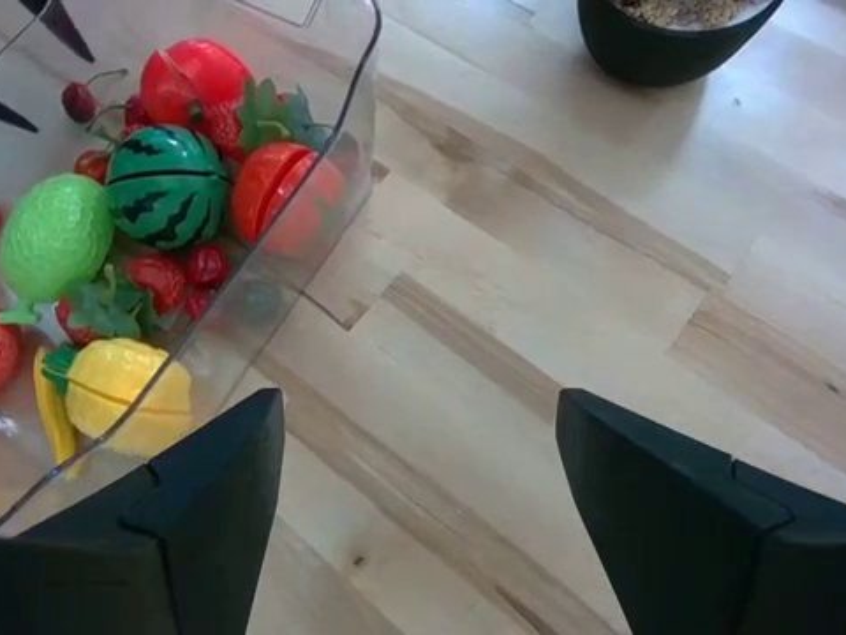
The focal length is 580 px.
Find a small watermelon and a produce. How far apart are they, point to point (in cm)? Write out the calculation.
Small watermelon: pixel (166, 177), depth ≈ 26.8 cm
Produce: pixel (99, 376), depth ≈ 24.5 cm
Difference across the image ≈ 9.3 cm
Depth difference = 26.8 - 24.5 = 2.3 cm
Total distance = √(difference across the image² + depth difference²) = √(9.3² + 2.3²) = 9.6 cm
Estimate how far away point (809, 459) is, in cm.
25.5
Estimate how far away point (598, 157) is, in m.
0.318
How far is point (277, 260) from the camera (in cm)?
25.4
